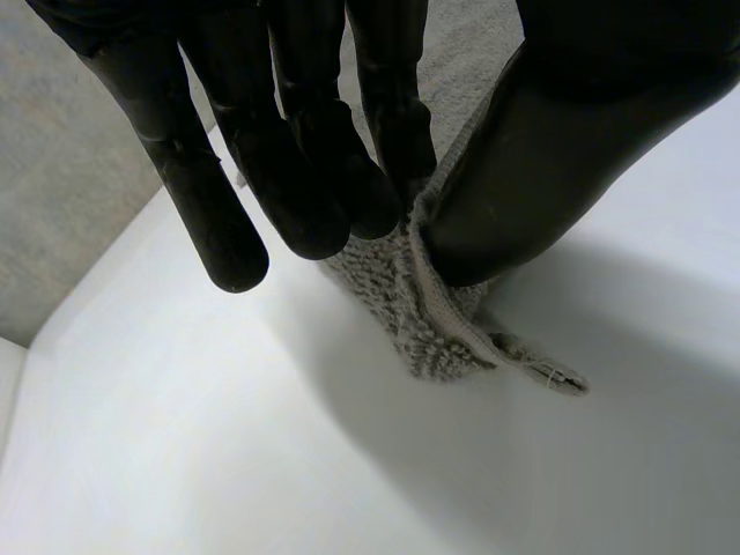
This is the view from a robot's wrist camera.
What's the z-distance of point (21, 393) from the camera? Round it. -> 18 inches
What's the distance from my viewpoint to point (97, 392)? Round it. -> 13 inches
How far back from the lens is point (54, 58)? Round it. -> 21 inches
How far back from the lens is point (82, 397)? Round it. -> 14 inches
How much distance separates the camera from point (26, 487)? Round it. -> 13 inches
